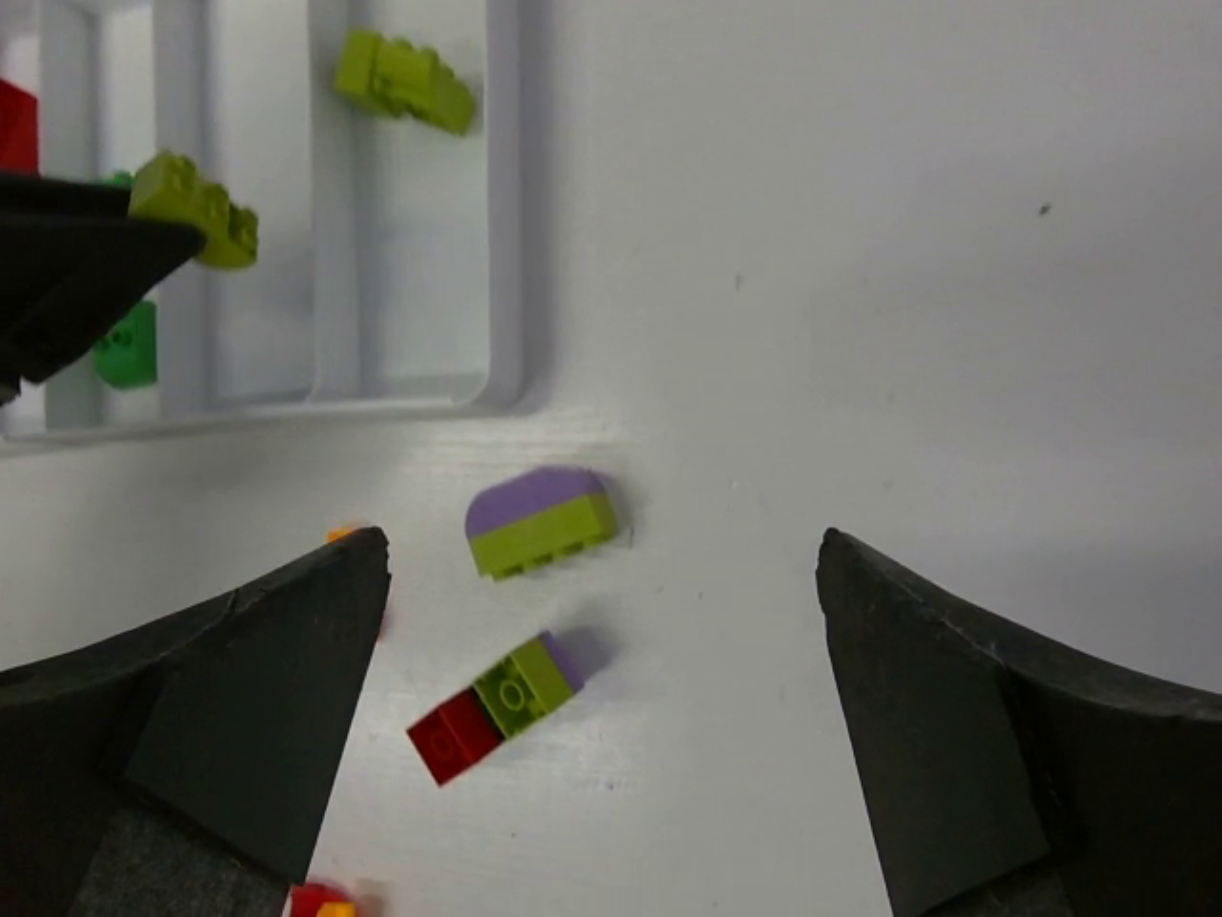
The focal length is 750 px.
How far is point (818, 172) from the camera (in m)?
0.354
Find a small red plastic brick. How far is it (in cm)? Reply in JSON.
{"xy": [455, 734], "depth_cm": 34.0}
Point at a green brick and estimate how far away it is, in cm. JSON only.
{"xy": [524, 686], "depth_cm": 32.8}
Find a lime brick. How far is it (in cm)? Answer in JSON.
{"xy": [172, 191], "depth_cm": 30.0}
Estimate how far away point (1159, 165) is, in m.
0.318
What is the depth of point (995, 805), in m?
0.077
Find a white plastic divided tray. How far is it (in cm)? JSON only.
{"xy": [379, 297], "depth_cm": 40.6}
